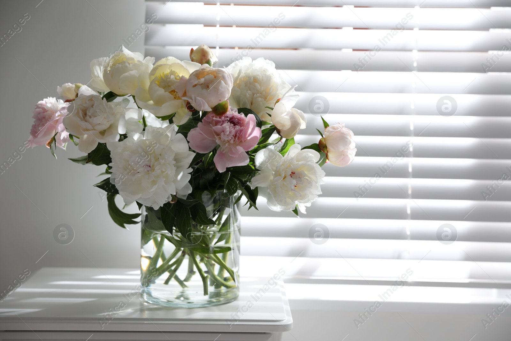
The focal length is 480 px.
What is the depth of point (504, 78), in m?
1.107
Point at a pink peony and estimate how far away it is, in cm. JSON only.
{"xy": [226, 137], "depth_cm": 67.4}
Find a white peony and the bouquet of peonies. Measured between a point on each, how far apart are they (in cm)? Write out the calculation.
White peony: pixel (152, 166), depth ≈ 67.5 cm
Bouquet of peonies: pixel (190, 137), depth ≈ 69.6 cm
Gap across the image ≈ 6.6 cm
Depth gap = 69.6 − 67.5 = 2.1 cm
Straight-line distance = √(gap across the image² + depth gap²) = √(6.6² + 2.1²) = 6.9 cm
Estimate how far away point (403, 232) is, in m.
1.094
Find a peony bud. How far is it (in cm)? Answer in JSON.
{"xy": [338, 145], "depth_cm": 75.6}
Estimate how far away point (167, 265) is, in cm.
82.3
